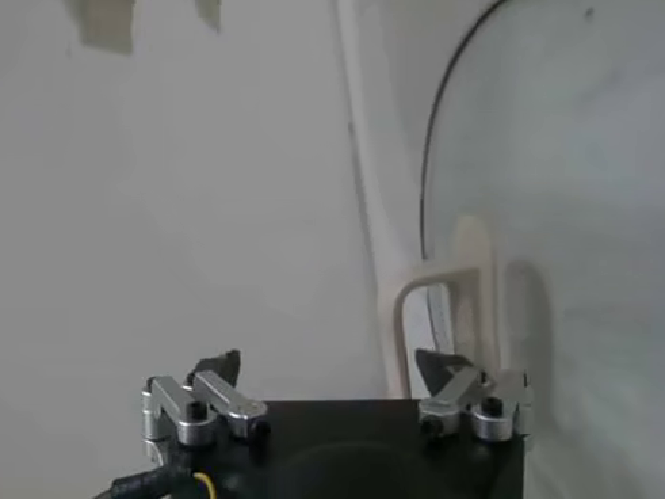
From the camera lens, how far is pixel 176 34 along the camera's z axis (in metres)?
0.51

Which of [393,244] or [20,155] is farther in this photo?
[20,155]

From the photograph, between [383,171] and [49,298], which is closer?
[383,171]

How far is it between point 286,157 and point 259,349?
0.25m

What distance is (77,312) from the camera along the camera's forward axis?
54.2 centimetres

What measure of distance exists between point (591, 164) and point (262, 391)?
0.52 metres

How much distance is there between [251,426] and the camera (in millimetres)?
153

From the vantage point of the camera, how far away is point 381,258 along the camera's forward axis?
510 mm

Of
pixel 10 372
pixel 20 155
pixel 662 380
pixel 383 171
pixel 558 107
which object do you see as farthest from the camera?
pixel 10 372

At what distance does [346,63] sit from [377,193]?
0.539ft

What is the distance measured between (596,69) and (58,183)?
1.821 ft

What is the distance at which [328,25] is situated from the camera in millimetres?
527

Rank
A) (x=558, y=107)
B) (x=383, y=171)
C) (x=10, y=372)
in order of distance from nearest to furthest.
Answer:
(x=558, y=107)
(x=383, y=171)
(x=10, y=372)

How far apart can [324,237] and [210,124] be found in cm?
19.5

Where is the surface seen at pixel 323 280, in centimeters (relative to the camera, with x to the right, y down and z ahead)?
(-1.3, 3.9, 57.1)

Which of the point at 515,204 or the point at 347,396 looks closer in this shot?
the point at 515,204

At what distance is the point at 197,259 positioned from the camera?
54.8 centimetres

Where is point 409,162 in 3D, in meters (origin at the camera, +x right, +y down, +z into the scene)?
(0.059, -0.068, 0.350)

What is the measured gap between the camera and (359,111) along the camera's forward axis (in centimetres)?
49.7

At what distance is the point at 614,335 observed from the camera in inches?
6.15

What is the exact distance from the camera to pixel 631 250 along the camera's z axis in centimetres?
14.2

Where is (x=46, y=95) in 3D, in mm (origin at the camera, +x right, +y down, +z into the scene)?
(-333, -179, 497)

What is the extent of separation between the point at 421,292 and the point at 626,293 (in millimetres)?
226
